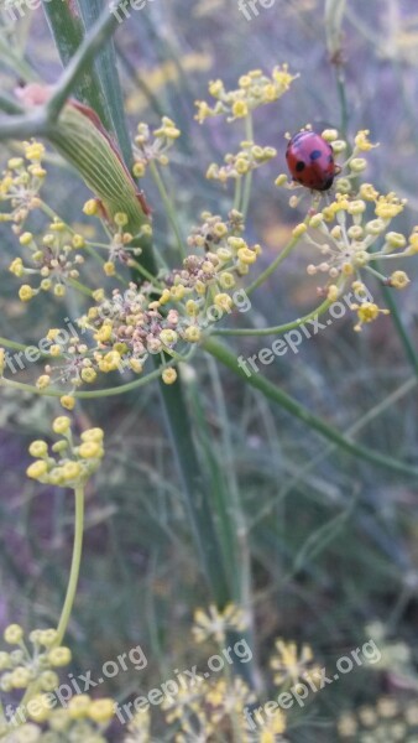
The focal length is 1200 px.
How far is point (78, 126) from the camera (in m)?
0.117
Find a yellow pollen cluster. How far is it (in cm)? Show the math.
Location: (245, 94)
Opposite edges: (197, 113), (296, 76)
Span in pixels = √((296 − 197)² + (113 − 76)²) = 106 px
Actual span ≈ 1.2 cm
Depth = focal length × actual span ÷ span in pixels = 1200 × 1.2 ÷ 106 = 13.6 cm
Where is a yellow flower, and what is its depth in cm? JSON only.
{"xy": [217, 622], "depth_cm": 15.6}
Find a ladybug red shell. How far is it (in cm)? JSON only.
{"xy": [311, 161], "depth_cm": 13.2}
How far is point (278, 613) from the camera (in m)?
0.223
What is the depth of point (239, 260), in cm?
12.6
